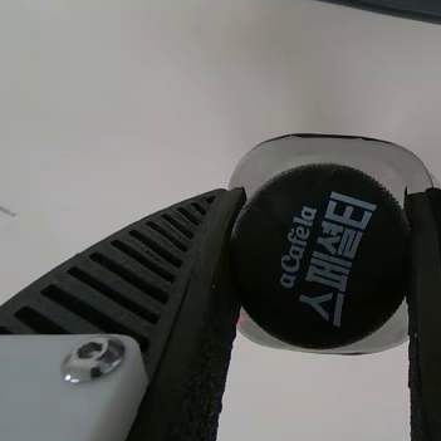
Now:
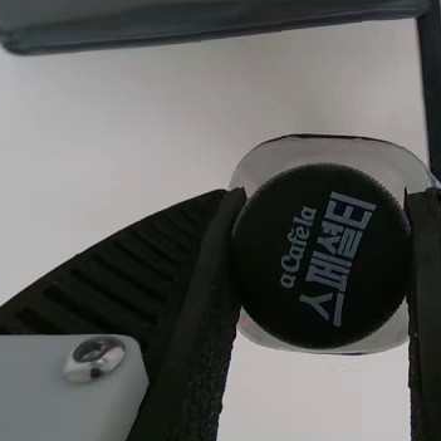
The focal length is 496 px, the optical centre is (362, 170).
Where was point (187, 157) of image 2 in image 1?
[401, 135]
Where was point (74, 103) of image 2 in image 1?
[298, 50]
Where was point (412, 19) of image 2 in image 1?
out of view
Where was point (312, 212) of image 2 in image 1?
moved
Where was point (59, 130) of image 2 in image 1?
[278, 72]
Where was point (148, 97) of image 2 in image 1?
[373, 64]
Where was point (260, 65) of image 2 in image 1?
out of view
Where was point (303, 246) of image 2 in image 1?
moved
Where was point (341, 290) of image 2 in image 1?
moved
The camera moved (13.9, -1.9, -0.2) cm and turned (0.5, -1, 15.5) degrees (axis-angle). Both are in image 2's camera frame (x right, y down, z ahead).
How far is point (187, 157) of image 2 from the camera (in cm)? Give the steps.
Same point in image 1: (401, 135)
Lens distortion: small
With the camera's turn undone = (401, 135) rotated by (-0.5, 1, -15.5) degrees = (399, 129)
Parallax in x = 399 - 187 = 212 px
Pixels from centre = 399 - 362 = 37 px
Depth = (focal length * move right - pixels from centre * move ahead) / parallax = (496 * 13.9 - 37 * (-0.2)) / 212 = (6894.4 - (-7.4)) / 212 = 6901.8 / 212 = 32.6 cm
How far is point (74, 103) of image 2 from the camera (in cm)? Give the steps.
Same point in image 1: (298, 50)
Lens distortion: small
With the camera's turn undone = (298, 50) rotated by (-0.5, 1, -15.5) degrees = (278, 75)
Parallax in x = 278 - 74 = 204 px
Pixels from centre = 278 - 362 = -84 px
Depth = (focal length * move right - pixels from centre * move ahead) / parallax = (496 * 13.9 - (-84) * (-0.2)) / 204 = (6894.4 - 16.8) / 204 = 6877.6 / 204 = 33.7 cm
